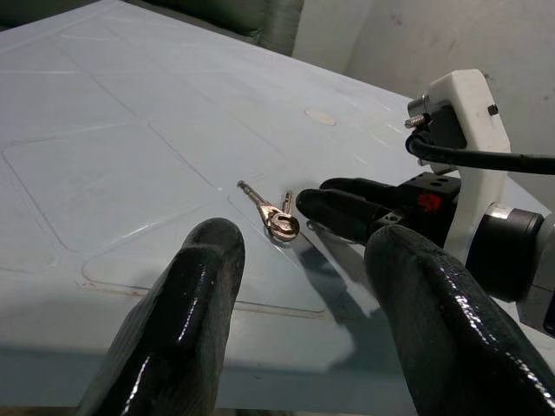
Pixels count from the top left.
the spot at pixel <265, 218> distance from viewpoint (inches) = 9.7
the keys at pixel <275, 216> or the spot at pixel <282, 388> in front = spot at pixel <282, 388>
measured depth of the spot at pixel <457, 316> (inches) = 2.5
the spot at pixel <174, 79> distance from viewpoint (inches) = 17.4
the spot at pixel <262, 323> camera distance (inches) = 6.8
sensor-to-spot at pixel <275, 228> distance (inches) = 9.4
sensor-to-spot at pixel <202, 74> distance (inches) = 19.5
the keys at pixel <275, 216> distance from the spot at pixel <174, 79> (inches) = 11.3
